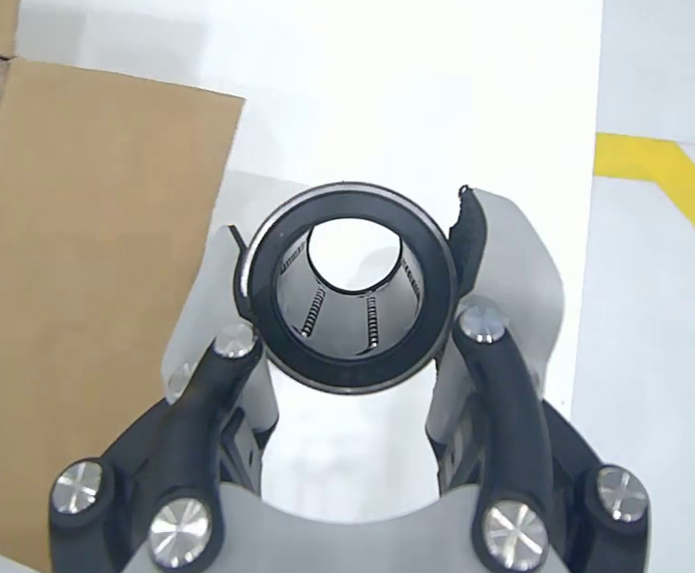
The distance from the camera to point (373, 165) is 353 mm.
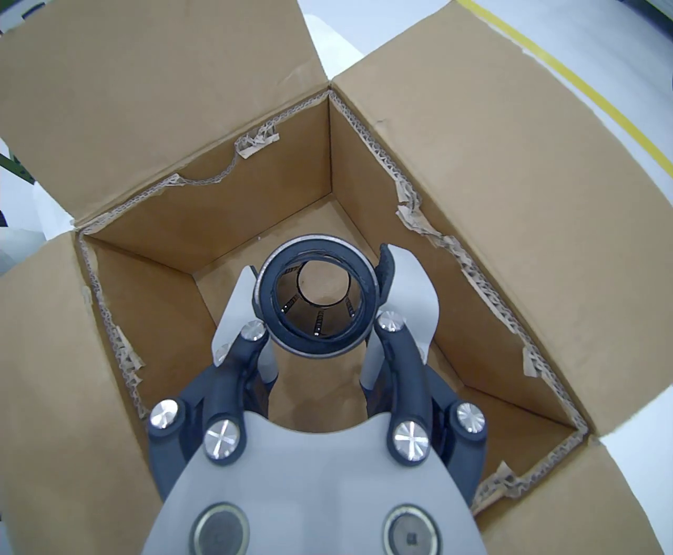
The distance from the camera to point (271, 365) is 94 mm.
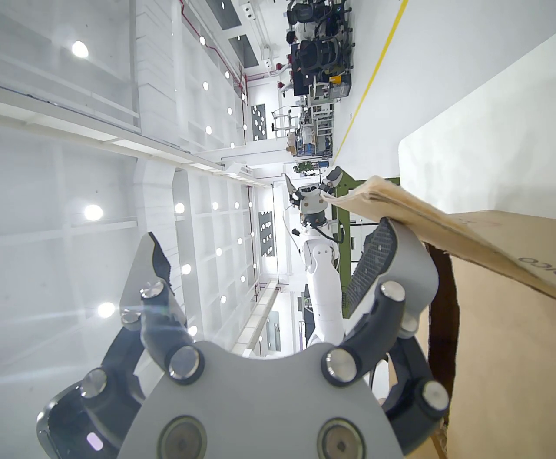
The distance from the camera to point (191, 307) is 5273 mm.
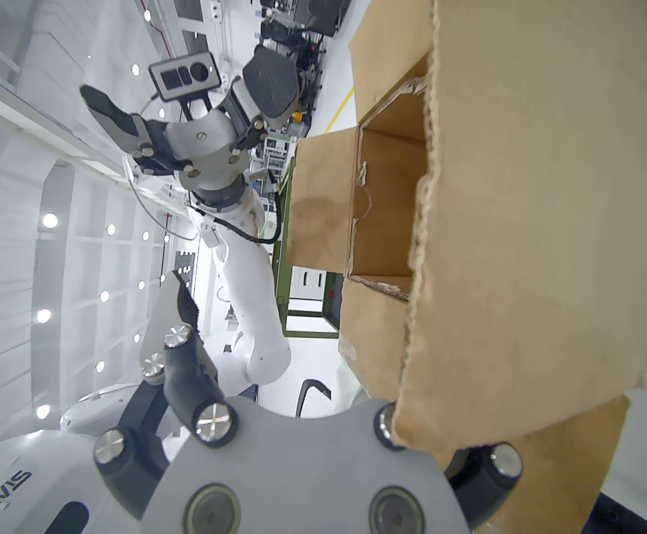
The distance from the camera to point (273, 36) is 3375 mm.
